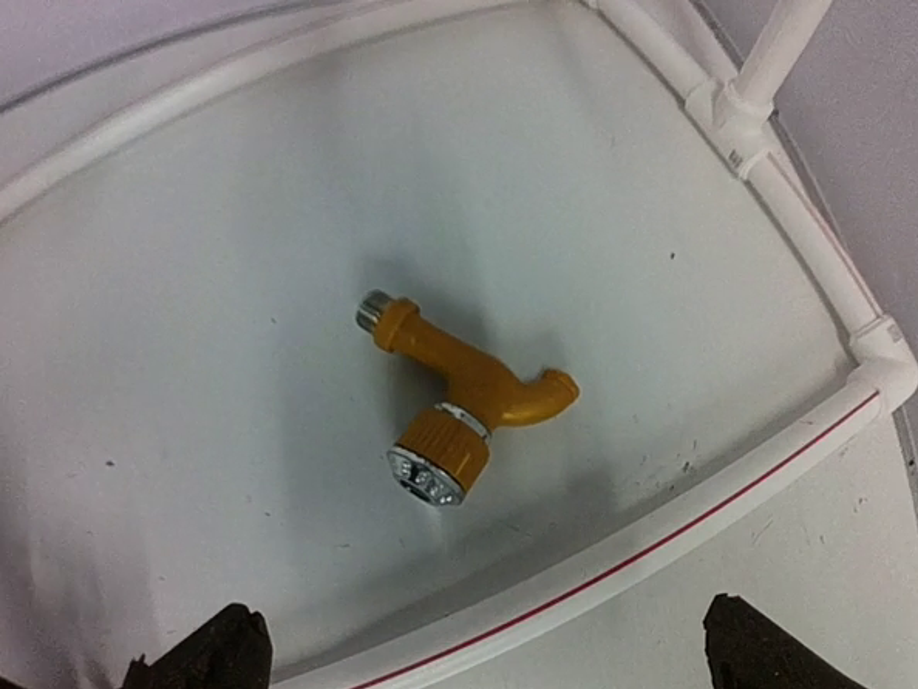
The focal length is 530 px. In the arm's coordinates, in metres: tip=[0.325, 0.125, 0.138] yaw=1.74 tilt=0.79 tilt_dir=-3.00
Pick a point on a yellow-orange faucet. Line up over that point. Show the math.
Yellow-orange faucet: pixel (438, 459)
Where the gripper would land: (477, 586)
Gap right in the picture ≈ -0.018 m
Gap up in the picture ≈ 0.056 m
Picture right, in the arm's axes = (cos(yaw), sin(yaw)) = (cos(1.74), sin(1.74)) = (-0.168, 0.986)
Picture up, in the arm's axes = (-sin(yaw), cos(yaw)) = (-0.986, -0.168)
Move = gap right × picture right + gap up × picture up = -0.018 × (-0.168, 0.986) + 0.056 × (-0.986, -0.168) = (-0.052, -0.027) m
Target = tip + move = (0.325, 0.125) + (-0.052, -0.027) = (0.273, 0.098) m
Distance to move = √((-0.052)² + (-0.027)²) = 0.059 m
Lined up already (within 0.02 m)? 0.059 ≥ 0.02, so no
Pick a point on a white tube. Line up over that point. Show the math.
White tube: pixel (764, 73)
Where the gripper would land: (477, 586)
Gap right in the picture ≈ 0.168 m
Gap up in the picture ≈ 0.269 m
Picture right, in the arm's axes = (cos(yaw), sin(yaw)) = (cos(1.74), sin(1.74)) = (-0.168, 0.986)
Picture up, in the arm's axes = (-sin(yaw), cos(yaw)) = (-0.986, -0.168)
Move = gap right × picture right + gap up × picture up = 0.168 × (-0.168, 0.986) + 0.269 × (-0.986, -0.168) = (-0.293, 0.120) m
Target = tip + move = (0.325, 0.125) + (-0.293, 0.120) = (0.032, 0.245) m
Distance to move = √((-0.293)² + 0.120²) = 0.317 m
Lined up already (within 0.02 m)? 0.317 ≥ 0.02, so no
